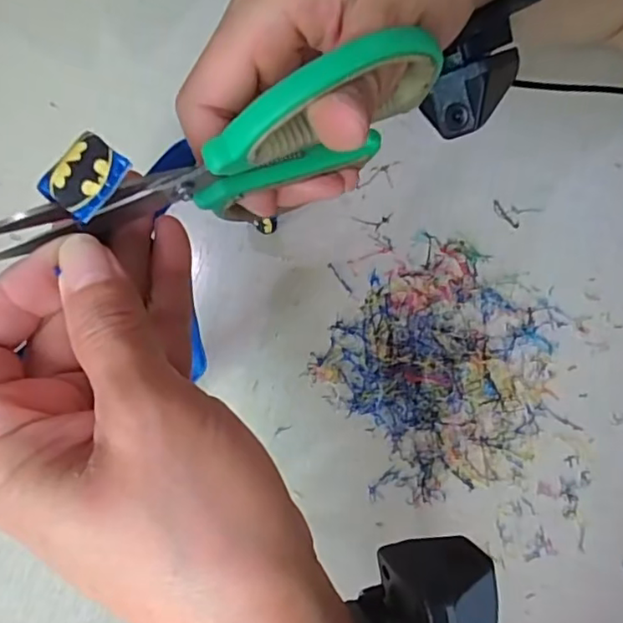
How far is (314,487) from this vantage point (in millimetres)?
258

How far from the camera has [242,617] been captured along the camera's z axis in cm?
11.6

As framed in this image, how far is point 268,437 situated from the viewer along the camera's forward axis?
267 mm

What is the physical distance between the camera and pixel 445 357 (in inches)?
11.33

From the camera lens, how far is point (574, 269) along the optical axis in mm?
323

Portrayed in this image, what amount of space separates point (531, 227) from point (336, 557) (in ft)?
0.69

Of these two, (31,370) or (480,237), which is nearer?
(31,370)

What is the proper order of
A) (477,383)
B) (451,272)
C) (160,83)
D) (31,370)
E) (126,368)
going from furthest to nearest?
(160,83) > (451,272) > (477,383) > (31,370) > (126,368)

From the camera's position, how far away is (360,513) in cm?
25.5

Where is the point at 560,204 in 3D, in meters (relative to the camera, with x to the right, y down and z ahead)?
(0.142, -0.060, 0.343)

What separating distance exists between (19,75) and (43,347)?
26.9 centimetres

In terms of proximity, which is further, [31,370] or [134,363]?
[31,370]

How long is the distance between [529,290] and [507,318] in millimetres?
23

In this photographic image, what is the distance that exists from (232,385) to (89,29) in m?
0.26

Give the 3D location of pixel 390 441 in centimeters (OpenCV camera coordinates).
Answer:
(3.7, 6.1, 27.1)

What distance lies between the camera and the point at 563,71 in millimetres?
390

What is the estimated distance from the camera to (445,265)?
1.035ft

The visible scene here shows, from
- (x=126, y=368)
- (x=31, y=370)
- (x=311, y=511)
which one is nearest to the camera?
(x=126, y=368)

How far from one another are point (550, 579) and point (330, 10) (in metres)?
0.24

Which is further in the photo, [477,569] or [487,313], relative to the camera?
[487,313]

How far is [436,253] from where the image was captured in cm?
31.9

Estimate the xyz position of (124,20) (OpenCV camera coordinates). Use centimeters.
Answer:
(-12.3, -18.9, 38.7)

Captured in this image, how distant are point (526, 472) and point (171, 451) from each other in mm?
201
